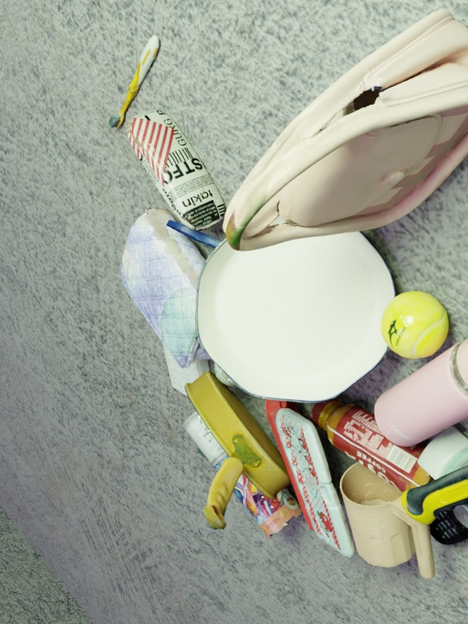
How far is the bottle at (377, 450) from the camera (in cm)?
92.1
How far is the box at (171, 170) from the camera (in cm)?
96.3
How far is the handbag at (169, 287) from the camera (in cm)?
106.4
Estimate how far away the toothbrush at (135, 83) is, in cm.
99.5
